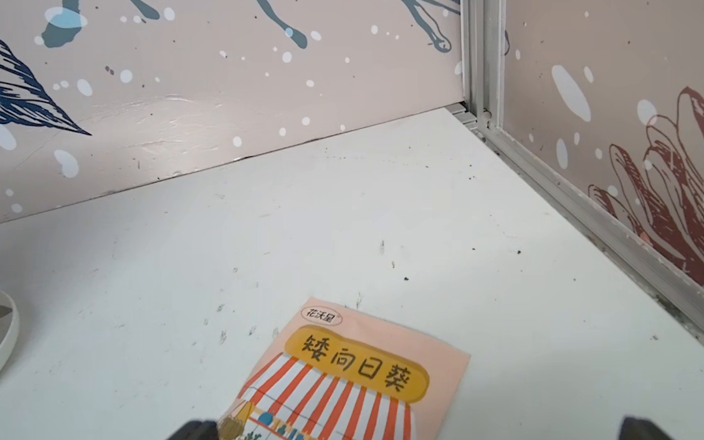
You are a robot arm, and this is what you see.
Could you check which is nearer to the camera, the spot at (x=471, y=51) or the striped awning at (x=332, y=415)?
striped awning at (x=332, y=415)
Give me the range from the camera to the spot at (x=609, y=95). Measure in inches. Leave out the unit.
13.7
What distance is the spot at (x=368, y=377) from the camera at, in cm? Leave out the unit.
23.6
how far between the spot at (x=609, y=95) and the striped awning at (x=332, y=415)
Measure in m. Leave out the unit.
0.338
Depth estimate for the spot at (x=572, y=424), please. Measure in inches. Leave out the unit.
7.7
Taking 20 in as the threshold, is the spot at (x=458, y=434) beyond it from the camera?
No
